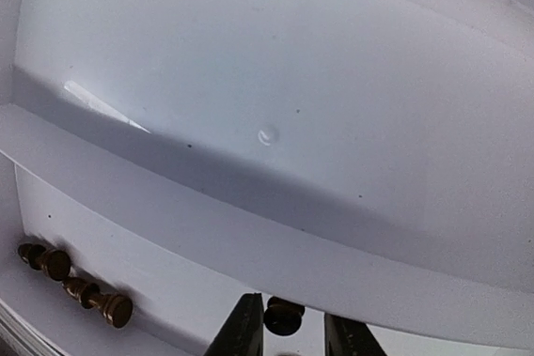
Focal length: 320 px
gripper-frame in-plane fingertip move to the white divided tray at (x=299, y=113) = right 0.1 cm, up 5.7 cm
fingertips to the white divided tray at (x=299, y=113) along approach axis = 2.6 cm
